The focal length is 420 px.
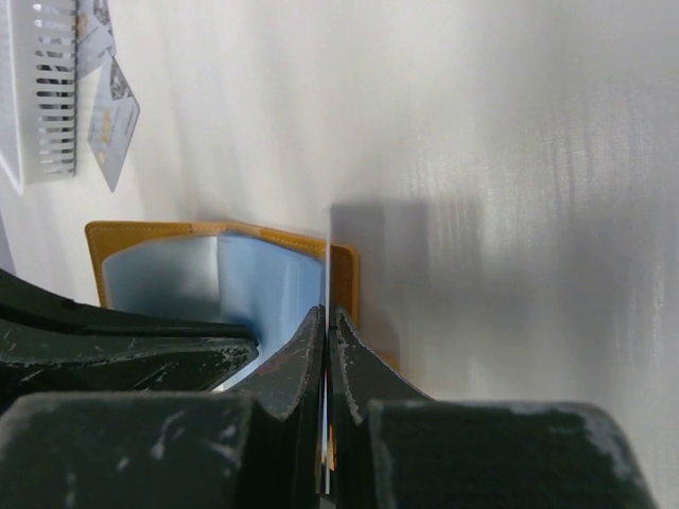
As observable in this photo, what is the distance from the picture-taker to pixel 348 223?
0.519 feet

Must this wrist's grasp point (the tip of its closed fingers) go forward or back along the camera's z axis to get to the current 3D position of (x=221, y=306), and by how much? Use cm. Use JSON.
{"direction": "forward", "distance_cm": 6.6}

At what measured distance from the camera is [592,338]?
0.357 feet

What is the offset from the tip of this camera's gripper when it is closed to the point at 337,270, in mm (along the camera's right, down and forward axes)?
(3, -15, 15)

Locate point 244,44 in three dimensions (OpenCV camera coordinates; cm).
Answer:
(-4.1, -9.2, 17.6)

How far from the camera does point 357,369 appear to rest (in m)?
0.088

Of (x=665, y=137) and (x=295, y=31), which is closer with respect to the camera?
(x=665, y=137)

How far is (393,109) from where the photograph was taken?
135 millimetres

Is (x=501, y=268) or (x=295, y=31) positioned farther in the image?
(x=295, y=31)

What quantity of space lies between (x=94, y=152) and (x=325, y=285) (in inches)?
10.04

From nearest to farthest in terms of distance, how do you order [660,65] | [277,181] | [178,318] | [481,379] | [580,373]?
[660,65] < [580,373] < [481,379] < [277,181] < [178,318]

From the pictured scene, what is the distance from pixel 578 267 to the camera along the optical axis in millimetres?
108

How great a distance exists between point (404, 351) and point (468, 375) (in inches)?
0.98

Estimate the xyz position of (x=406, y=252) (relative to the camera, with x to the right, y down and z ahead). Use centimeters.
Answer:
(2.3, -0.2, 14.3)

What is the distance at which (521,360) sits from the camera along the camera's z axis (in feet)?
0.404

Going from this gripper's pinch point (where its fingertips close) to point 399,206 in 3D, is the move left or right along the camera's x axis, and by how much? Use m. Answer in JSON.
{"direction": "right", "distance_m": 0.024}

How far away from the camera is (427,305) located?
5.60 inches

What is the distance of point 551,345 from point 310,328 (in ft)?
0.223

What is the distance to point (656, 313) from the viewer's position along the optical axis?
98 millimetres

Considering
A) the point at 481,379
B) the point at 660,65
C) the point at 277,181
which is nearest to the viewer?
the point at 660,65

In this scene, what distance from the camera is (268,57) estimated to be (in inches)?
6.63

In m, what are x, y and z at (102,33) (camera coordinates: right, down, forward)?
(-0.154, -0.146, 0.267)

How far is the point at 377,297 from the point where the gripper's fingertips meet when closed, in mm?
20

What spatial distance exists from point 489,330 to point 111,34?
28.1 cm

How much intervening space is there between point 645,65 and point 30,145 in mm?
377

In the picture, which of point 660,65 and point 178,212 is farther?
point 178,212
